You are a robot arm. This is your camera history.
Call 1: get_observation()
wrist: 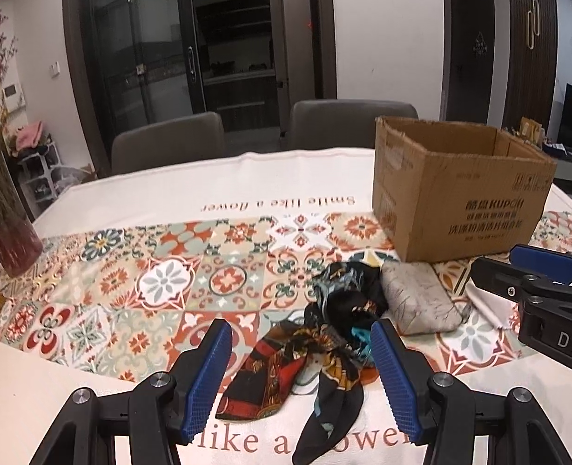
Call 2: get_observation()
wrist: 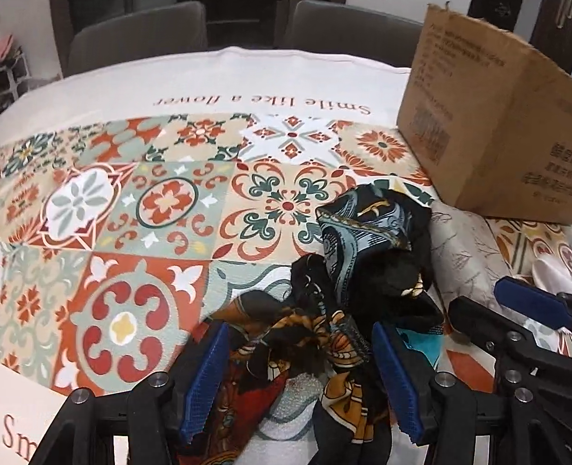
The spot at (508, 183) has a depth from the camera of 17.4 cm.
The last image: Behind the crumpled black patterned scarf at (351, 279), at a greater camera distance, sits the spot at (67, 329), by 2.2 cm.
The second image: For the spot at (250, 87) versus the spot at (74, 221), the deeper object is the spot at (250, 87).
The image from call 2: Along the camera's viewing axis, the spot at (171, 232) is 18.3 cm out.
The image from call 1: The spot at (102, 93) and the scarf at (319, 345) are 195.7 cm apart.
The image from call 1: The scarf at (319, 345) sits 23.3 cm from the camera.
